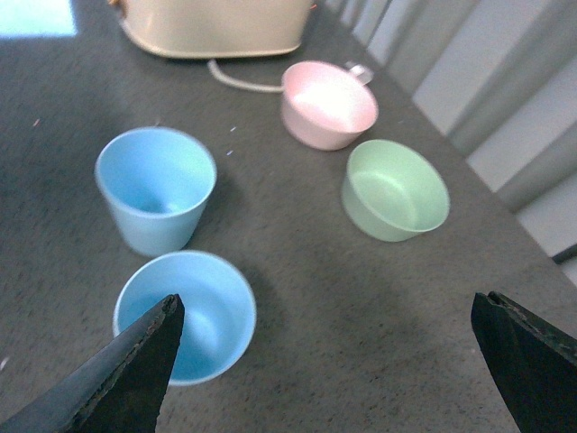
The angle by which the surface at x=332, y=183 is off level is 0°.
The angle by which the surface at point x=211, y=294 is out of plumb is 6°.
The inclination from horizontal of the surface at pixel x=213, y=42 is 84°.
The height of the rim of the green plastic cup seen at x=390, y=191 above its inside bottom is 1.7 inches.
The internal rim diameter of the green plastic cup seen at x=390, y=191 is 4.5 inches.
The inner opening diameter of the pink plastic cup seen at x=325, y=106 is 4.4 inches.
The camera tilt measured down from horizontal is 52°.
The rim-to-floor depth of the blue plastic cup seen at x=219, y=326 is 3.1 inches.
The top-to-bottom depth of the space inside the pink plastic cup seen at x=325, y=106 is 1.6 inches.
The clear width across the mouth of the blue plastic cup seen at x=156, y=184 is 2.8 inches.
